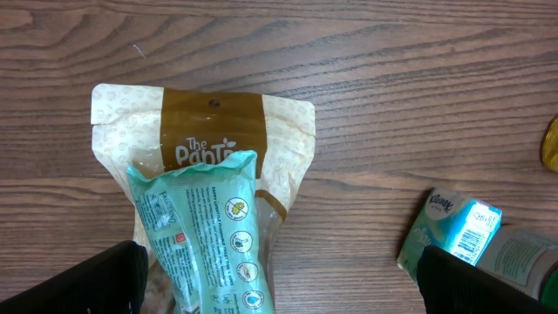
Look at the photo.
Question: By how much should the gripper move forward to bring its tips level with the teal pouch located at (210, 244) (cm)?
Answer: 5.1 centimeters

Question: lateral offset of the teal pouch located at (210, 244) from the gripper fingers (cm)?
Answer: left 3.8 centimeters

Question: Distance from the jaw tips to the small pack located at (436, 228) along the approach axis (cm)?
Answer: 9.3 centimeters

Question: How much further along its pointing direction must the tool tip go to reach the level of the barcode located at (479, 235) (cm)?
Answer: 7.8 centimeters

